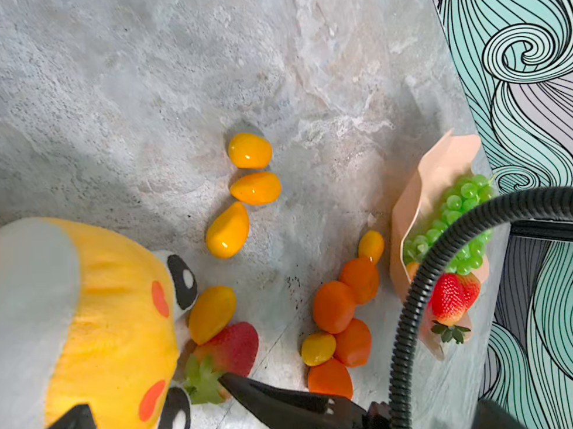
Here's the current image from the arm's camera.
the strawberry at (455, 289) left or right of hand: Right
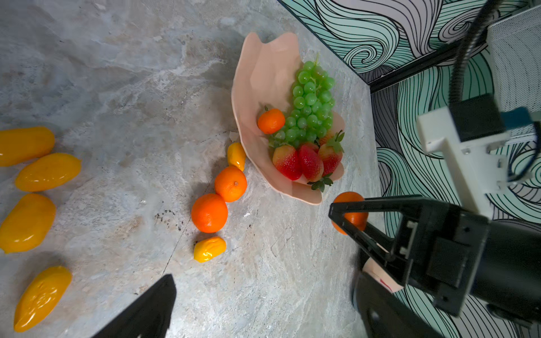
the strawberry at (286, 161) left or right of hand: Right
